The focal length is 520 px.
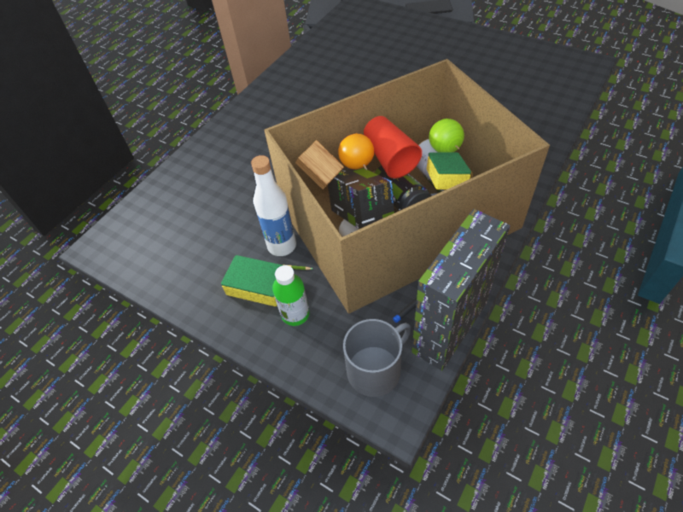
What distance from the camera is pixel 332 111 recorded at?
988mm

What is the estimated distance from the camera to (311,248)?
102.3 cm

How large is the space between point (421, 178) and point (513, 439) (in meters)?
0.94

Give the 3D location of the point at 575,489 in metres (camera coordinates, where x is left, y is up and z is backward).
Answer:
(-0.684, -0.682, -1.514)

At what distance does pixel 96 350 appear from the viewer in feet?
6.21

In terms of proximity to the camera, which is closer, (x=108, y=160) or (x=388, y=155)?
(x=388, y=155)

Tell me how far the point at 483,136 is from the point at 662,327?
1.23 meters

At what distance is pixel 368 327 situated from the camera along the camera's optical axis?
2.797 feet

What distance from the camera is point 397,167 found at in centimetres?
101.5

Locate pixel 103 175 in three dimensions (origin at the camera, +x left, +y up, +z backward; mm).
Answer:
(1092, 370, -2381)

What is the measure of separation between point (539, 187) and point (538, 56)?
19.13 inches

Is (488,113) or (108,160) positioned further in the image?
(108,160)

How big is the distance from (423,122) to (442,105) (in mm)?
54

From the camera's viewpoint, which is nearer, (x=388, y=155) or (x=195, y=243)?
(x=388, y=155)

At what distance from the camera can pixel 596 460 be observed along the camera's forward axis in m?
1.56

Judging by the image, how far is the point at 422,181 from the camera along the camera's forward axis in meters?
1.14

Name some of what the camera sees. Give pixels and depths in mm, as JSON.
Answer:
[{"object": "cup", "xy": [390, 144], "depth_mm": 957}, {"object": "bottle", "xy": [290, 296], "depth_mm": 877}, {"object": "box", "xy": [360, 196], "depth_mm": 889}, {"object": "sponge", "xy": [251, 280], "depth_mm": 971}]

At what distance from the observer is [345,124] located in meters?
1.03
